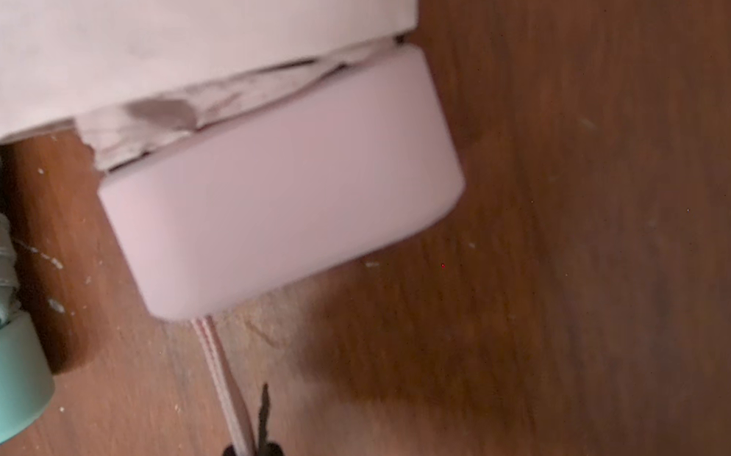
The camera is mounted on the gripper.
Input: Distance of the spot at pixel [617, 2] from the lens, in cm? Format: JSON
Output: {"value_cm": 8.4}
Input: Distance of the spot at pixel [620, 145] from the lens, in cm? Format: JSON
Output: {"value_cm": 9.0}
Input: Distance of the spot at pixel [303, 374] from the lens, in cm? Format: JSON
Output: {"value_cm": 11.1}
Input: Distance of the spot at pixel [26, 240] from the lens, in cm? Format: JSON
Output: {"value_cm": 11.3}
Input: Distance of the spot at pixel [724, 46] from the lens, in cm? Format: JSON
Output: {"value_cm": 8.4}
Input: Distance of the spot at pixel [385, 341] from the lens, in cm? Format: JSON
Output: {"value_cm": 10.6}
